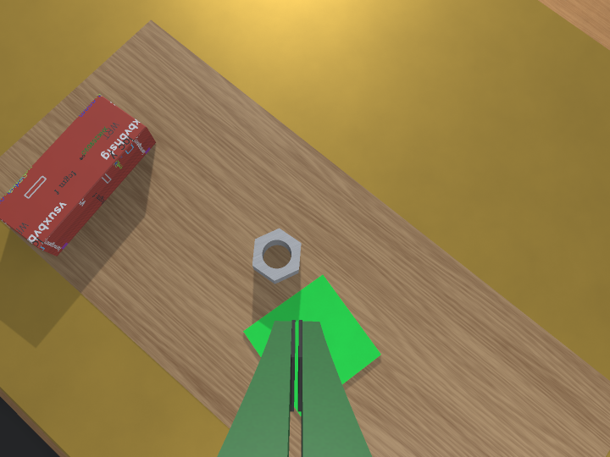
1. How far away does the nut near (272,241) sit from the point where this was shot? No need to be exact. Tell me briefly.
Somewhere near 40cm.
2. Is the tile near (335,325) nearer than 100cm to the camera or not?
Yes.
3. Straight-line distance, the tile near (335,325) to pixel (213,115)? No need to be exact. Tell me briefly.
Just about 22cm.
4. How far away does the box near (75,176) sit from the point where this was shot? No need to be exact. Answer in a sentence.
It's 39cm away.
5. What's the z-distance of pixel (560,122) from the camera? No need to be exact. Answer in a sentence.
It's 46cm away.
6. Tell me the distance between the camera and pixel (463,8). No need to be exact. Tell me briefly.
Close to 49cm.
